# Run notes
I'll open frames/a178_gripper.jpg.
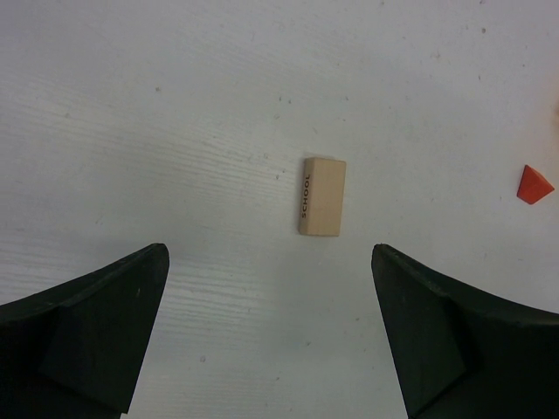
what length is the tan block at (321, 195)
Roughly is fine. 0.06m
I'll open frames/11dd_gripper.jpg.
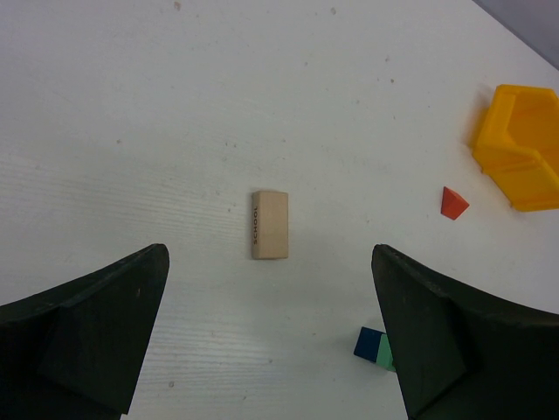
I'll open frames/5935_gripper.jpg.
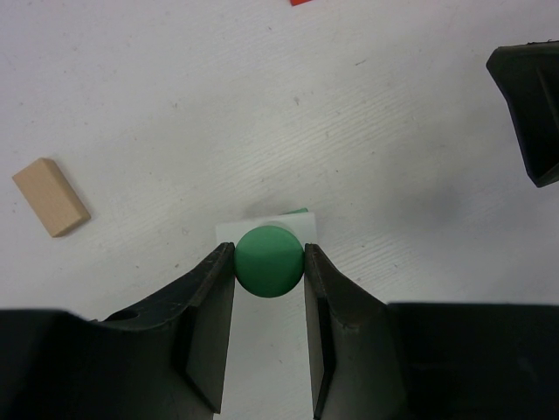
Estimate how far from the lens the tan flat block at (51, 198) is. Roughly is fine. 0.27m
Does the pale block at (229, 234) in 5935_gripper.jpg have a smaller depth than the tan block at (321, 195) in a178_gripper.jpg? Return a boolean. true
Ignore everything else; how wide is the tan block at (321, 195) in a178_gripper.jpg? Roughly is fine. 0.03m
